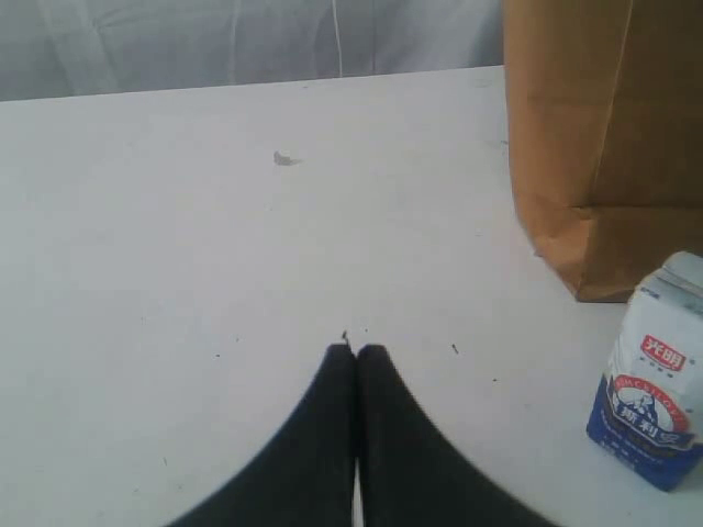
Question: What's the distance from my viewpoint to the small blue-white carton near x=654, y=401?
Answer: Roughly 9.0 in.

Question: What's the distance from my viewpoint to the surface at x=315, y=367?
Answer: Roughly 12.5 in.

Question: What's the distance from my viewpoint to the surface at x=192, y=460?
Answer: Roughly 10.6 in.

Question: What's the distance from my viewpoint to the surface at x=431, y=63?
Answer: Roughly 31.8 in.

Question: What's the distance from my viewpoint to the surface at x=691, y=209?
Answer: Roughly 12.9 in.

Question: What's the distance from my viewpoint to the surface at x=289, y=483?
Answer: Roughly 2.7 in.

